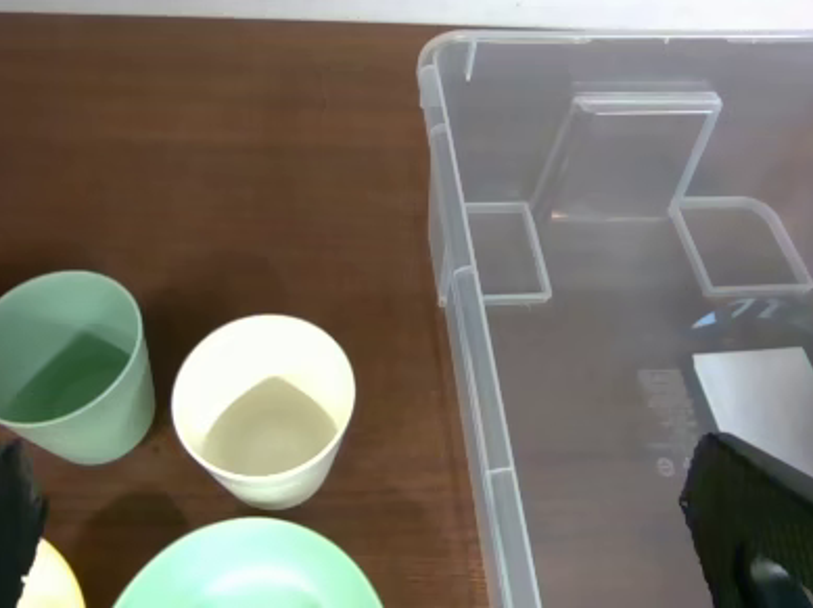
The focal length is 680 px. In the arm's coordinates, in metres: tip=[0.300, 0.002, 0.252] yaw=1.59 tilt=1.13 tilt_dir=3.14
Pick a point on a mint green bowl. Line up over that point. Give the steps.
Mint green bowl: pixel (253, 563)
Going straight down, the gripper lands: below the image
Offset right in the image ≈ -0.042 m
Offset up in the image ≈ 0.041 m
Image right, in the arm's axes = (cos(yaw), sin(yaw)) = (cos(1.59), sin(1.59)) = (-0.019, 1.000)
Image up, in the arm's axes = (-sin(yaw), cos(yaw)) = (-1.000, -0.019)
Move = offset right * image right + offset up * image up = -0.042 * (-0.019, 1.000) + 0.041 * (-1.000, -0.019) = (-0.040, -0.043) m
New position = tip + move = (0.300, 0.002) + (-0.040, -0.043) = (0.260, -0.041) m
Distance to move = sqrt((-0.040)^2 + (-0.043)^2) = 0.059 m
Already lined up (within 0.02 m)? 0.059 >= 0.02, so no
